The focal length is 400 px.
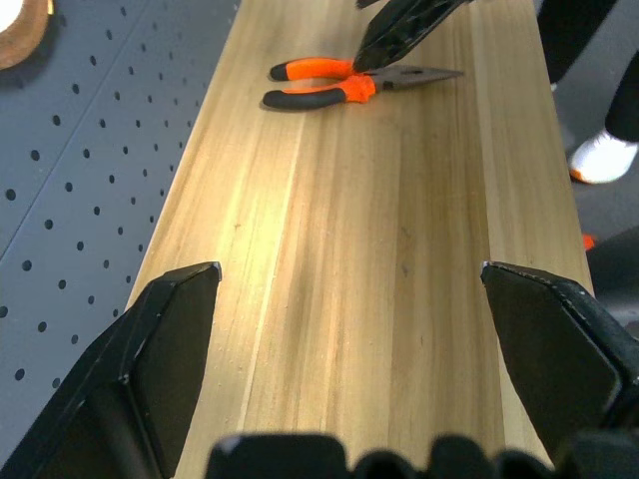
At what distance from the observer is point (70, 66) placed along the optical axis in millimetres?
212

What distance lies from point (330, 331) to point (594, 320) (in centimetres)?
19.9

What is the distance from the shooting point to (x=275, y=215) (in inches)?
11.89

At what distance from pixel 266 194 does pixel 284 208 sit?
0.81 inches

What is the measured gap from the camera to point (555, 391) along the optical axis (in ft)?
0.243

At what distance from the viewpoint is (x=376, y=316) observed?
0.844 ft

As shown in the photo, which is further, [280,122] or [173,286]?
[280,122]

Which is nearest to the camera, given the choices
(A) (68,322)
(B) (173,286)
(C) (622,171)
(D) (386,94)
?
(B) (173,286)

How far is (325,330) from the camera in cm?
25.8

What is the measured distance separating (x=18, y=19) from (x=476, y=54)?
333 millimetres

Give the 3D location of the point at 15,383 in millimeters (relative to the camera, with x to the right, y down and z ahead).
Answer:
(-150, 71, 192)

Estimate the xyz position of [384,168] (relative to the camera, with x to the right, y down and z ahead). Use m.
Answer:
(0.051, -0.058, 0.307)

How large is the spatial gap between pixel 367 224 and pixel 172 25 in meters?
0.215

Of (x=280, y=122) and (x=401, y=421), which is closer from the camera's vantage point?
(x=401, y=421)

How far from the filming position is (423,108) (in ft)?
1.080

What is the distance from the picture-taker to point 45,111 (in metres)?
0.200

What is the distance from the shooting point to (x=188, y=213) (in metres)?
0.315

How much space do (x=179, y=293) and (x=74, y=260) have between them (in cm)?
18.4

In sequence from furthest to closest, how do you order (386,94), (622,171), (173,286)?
(622,171), (386,94), (173,286)

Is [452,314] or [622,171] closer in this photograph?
[452,314]

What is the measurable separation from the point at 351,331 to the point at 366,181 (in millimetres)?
118

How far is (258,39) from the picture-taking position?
40.0 centimetres

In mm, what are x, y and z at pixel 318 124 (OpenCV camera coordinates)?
(-1, -101, 337)
